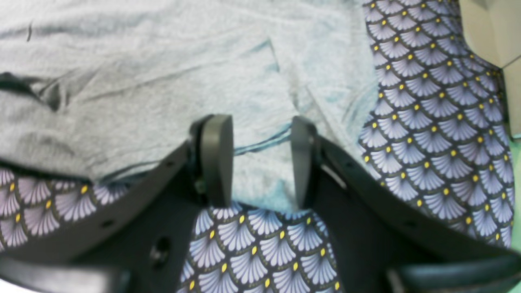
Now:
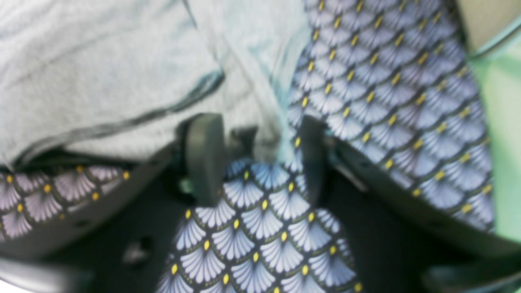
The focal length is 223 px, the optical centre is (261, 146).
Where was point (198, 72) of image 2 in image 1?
[279, 116]
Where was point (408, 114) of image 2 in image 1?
[463, 186]
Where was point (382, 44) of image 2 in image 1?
[445, 115]
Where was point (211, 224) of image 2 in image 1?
[274, 261]
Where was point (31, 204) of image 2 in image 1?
hidden
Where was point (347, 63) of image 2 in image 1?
[409, 126]
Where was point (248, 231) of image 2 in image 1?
[307, 273]
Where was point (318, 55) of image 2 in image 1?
[383, 114]
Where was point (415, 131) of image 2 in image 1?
[468, 203]
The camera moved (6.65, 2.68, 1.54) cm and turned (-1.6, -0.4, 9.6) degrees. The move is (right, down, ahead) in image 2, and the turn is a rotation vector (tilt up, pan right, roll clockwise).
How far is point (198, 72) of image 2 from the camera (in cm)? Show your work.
Match in image 1: (279, 116)
Lens distortion: small
Without the rotation = (279, 116) rotated by (1.6, 0.4, -9.6) degrees = (275, 107)
Shift in x = 275 − 198 = 77 px
Pixels from centre = 275 − 261 = 14 px
Depth = (focal length × move right − pixels from centre × move ahead) / shift = (223 × 6.65 − 14 × 1.54) / 77 = (1482.95 − 21.56) / 77 = 1461.39 / 77 = 19.0 cm
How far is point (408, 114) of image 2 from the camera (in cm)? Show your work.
Match in image 1: (463, 186)
Lens distortion: small
Without the rotation = (463, 186) rotated by (1.6, 0.4, -9.6) degrees = (469, 145)
Shift in x = 469 − 408 = 61 px
Pixels from centre = 469 − 261 = 208 px
Depth = (focal length × move right − pixels from centre × move ahead) / shift = (223 × 6.65 − 208 × 1.54) / 61 = (1482.95 − 320.32) / 61 = 1162.63 / 61 = 19.1 cm
